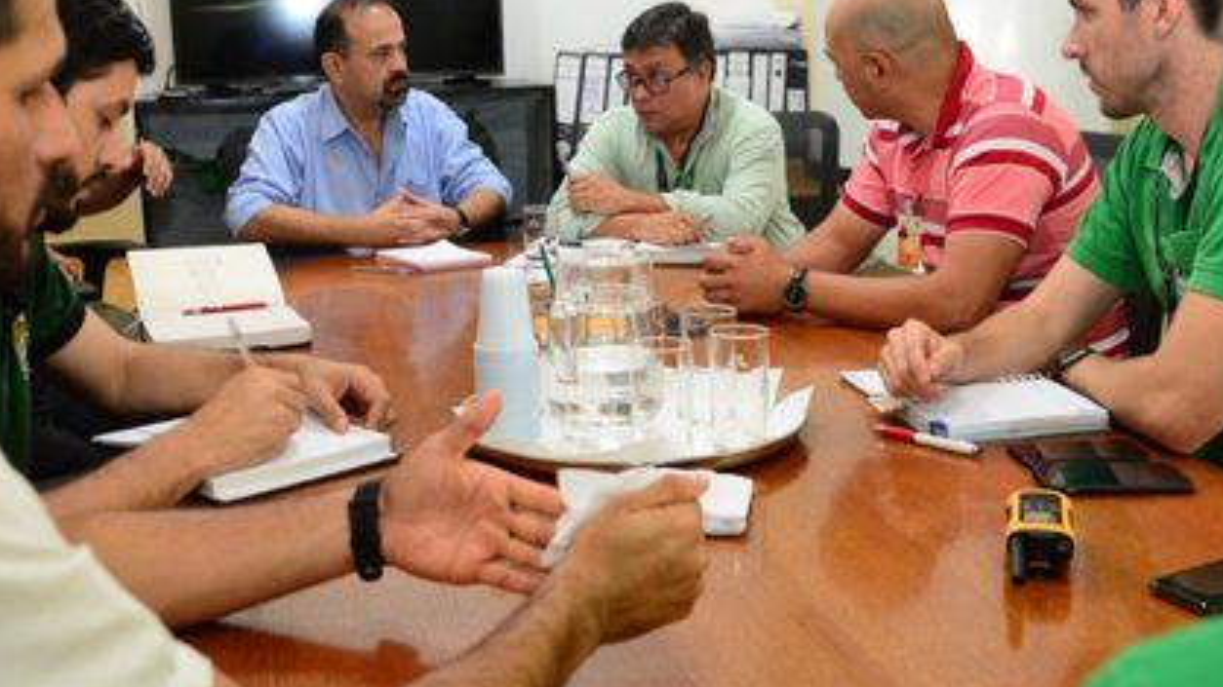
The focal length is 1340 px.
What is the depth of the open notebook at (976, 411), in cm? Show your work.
Edges: (870, 404), (1108, 411)
Actual size parallel to the image plane ≈ 28.2 cm
Size in the image = √((1108 - 870)² + (411 - 404)²) = 238 px
Depth = focal length × actual size / size in the image = 1340 × 28.2 / 238 = 158.8 cm
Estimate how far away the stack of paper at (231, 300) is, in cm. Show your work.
Edges: (138, 321), (309, 322)
Actual size parallel to the image plane ≈ 30.3 cm
Size in the image = √((309 - 138)² + (322 - 321)²) = 171 px
Depth = focal length × actual size / size in the image = 1340 × 30.3 / 171 = 237.4 cm
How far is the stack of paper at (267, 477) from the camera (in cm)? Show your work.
Edges: (95, 443), (390, 435)
Actual size parallel to the image plane ≈ 32.1 cm
Size in the image = √((390 - 95)² + (443 - 435)²) = 295 px
Depth = focal length × actual size / size in the image = 1340 × 32.1 / 295 = 145.8 cm
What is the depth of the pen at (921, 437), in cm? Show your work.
Edges: (874, 427), (980, 454)
Actual size parallel to the image plane ≈ 12.5 cm
Size in the image = √((980 - 874)² + (454 - 427)²) = 109 px
Depth = focal length × actual size / size in the image = 1340 × 12.5 / 109 = 153.7 cm
